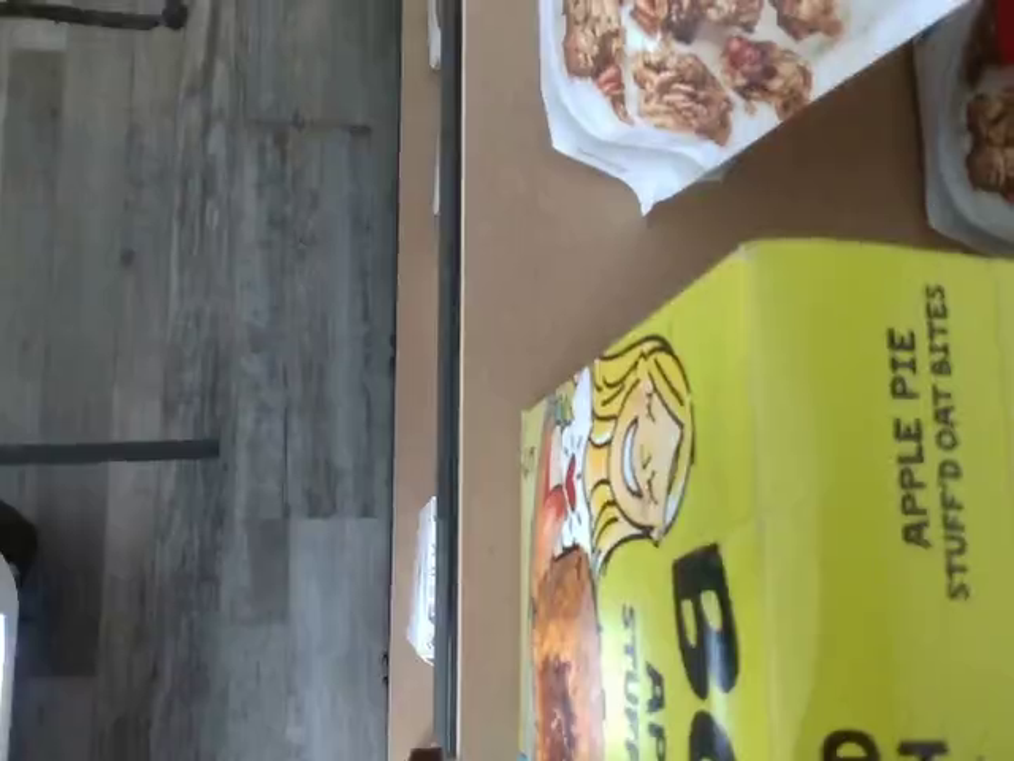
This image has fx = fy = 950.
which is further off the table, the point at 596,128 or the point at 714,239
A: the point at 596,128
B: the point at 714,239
A

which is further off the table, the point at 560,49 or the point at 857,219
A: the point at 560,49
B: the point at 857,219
A

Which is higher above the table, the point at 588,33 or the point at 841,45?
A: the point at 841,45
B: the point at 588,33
A

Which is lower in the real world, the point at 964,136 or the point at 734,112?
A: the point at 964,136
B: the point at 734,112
A

